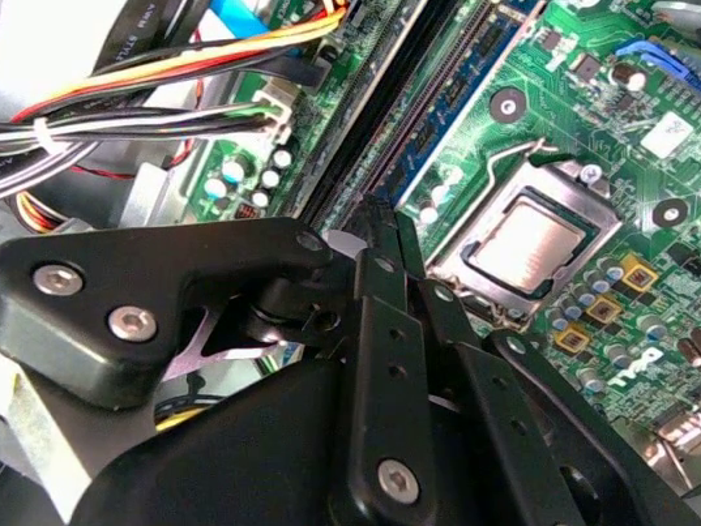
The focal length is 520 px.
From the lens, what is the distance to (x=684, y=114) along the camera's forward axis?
0.171 metres

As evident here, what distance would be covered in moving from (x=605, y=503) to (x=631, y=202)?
12.8 cm

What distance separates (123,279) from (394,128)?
0.389ft

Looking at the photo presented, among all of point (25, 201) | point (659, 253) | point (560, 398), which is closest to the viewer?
point (560, 398)

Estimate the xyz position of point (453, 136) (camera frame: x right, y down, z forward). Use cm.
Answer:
(3.5, -4.3, 17.8)

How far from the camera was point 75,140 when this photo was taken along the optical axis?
0.129 meters

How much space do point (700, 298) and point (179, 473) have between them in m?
0.219

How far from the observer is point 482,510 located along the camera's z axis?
76 millimetres

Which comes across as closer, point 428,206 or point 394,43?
point 394,43

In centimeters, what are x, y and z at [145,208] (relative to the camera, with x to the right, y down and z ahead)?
(-8.2, -2.2, 20.5)

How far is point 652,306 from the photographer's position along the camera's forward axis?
21.2 cm

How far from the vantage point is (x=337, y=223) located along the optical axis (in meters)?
0.195

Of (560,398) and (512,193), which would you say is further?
(512,193)

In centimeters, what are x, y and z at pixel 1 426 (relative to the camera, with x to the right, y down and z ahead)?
(-5.5, 2.6, 8.0)

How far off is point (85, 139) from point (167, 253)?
2.32 inches

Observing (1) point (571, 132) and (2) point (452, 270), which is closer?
(1) point (571, 132)

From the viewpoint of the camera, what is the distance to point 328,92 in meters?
0.173

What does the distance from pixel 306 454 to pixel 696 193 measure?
0.590 feet

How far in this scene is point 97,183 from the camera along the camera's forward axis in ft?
0.689

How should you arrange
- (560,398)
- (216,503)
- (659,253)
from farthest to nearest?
(659,253) > (560,398) > (216,503)

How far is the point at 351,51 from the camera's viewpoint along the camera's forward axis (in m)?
0.165

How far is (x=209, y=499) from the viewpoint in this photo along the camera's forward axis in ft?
0.197
